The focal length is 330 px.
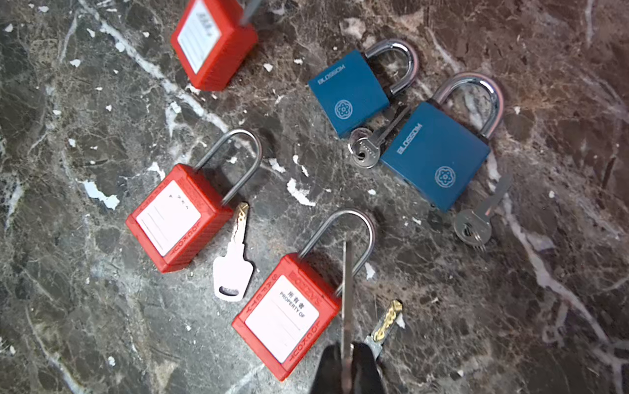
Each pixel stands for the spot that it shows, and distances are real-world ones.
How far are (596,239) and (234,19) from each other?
22.3 centimetres

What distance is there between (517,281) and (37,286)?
0.963ft

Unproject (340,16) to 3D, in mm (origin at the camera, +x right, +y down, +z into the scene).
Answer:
(17, -107, 204)

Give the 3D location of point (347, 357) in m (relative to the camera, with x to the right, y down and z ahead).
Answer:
(0.008, 0.036, 0.084)

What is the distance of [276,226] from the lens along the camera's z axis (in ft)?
0.668

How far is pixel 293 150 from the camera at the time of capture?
20.5 cm

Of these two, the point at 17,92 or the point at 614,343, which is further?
the point at 17,92

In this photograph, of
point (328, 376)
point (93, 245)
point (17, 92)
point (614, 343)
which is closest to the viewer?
point (328, 376)

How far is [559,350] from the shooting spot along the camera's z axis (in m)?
0.163

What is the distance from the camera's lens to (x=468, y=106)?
0.181 m

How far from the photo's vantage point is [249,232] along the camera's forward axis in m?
0.207

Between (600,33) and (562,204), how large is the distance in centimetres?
9.3

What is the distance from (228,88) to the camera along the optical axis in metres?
0.218

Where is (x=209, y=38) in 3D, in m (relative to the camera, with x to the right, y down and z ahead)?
(-0.059, -0.085, 0.191)

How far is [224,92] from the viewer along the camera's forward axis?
0.219 meters

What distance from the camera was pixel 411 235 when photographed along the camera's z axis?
18.4 cm

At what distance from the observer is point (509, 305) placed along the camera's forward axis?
6.68 inches

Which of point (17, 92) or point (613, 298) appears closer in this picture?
point (613, 298)

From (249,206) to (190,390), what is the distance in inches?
4.07

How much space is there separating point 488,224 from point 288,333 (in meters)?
0.117

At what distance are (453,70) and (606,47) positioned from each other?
82 mm

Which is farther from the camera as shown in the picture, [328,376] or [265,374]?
[265,374]

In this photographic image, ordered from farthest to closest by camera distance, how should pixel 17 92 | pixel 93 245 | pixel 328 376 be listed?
pixel 17 92 → pixel 93 245 → pixel 328 376
